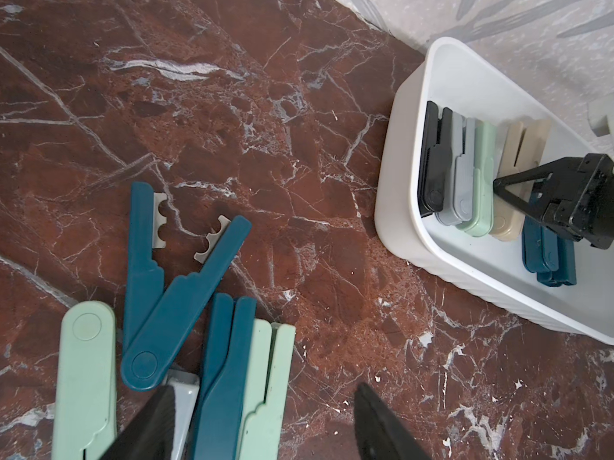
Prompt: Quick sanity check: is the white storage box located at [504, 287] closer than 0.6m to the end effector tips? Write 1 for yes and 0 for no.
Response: 1

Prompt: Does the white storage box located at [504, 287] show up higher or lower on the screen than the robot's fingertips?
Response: higher

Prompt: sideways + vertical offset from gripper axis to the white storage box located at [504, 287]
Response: right by 0.229m; down by 0.081m

